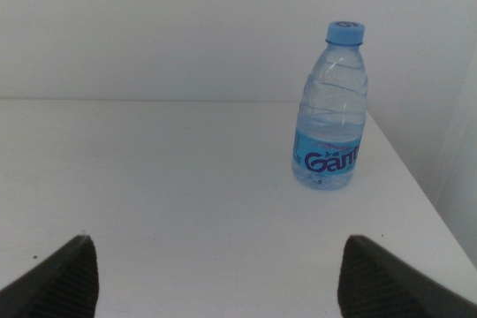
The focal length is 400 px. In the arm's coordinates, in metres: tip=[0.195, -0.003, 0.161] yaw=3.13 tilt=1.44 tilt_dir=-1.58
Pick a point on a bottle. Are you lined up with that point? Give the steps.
Bottle: at (332, 113)
Where the gripper would land if lowered straight down: below the picture
Error right in the picture ~ 0.124 m
Error up in the picture ~ 0.275 m
Picture right, in the arm's axes = (cos(yaw), sin(yaw)) = (cos(3.13), sin(3.13)) = (-1.000, 0.012)
Picture up, in the arm's axes = (-sin(yaw), cos(yaw)) = (-0.012, -1.000)
Move = error right * picture right + error up * picture up = 0.124 * (-1.000, 0.012) + 0.275 * (-0.012, -1.000) = (-0.127, -0.274) m
Target = tip + move = (0.195, -0.003) + (-0.127, -0.274) = (0.068, -0.277) m
Length of the move = sqrt((-0.127)**2 + (-0.274)**2) = 0.302 m
Lined up (within 0.02 m)? 0.302 >= 0.02, so no
